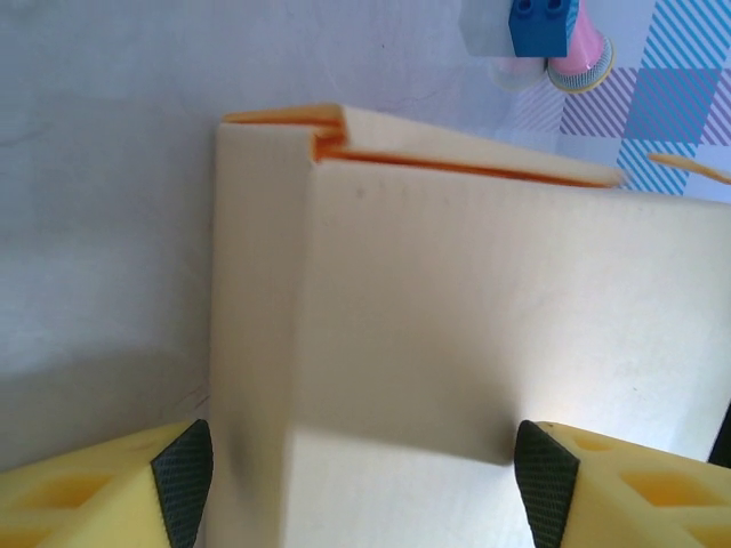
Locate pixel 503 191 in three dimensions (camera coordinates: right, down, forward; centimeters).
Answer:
(2.5, -1.5, 7.9)

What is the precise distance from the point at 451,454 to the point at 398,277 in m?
0.04

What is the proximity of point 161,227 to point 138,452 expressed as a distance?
4.0 centimetres

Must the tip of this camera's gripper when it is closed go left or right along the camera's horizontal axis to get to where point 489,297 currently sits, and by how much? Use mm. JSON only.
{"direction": "right", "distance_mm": 24}

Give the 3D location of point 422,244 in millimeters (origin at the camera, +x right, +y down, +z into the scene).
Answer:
(10, -5, 74)

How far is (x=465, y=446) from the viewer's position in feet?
0.30

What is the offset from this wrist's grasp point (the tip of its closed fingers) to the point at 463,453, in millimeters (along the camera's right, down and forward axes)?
(21, 2, 0)

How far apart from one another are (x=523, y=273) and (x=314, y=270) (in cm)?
4.3

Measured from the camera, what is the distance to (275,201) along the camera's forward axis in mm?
72

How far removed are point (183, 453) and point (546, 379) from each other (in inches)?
3.01

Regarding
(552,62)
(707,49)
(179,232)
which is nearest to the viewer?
(179,232)

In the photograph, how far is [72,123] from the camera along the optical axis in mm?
68

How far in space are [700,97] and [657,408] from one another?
60.6 centimetres

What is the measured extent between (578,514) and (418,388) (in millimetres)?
31

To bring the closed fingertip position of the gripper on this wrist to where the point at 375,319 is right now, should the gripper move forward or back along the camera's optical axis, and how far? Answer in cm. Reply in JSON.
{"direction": "back", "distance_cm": 1.9}

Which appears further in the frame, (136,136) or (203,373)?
(203,373)

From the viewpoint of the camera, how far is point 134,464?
0.07 meters

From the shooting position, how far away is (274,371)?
2.99 inches

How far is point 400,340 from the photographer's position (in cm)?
7.8

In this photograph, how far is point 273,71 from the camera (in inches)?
4.03

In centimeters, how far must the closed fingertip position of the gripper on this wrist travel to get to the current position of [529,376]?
3.9

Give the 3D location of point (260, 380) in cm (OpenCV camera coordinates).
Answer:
(-1.8, 1.9, 8.1)

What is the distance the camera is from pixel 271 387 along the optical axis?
0.255 feet

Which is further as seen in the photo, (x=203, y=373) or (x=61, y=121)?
(x=203, y=373)

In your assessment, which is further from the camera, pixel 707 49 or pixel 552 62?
pixel 707 49

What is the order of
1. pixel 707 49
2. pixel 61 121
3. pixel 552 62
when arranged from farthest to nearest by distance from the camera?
pixel 707 49 → pixel 552 62 → pixel 61 121

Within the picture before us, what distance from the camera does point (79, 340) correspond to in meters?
0.08
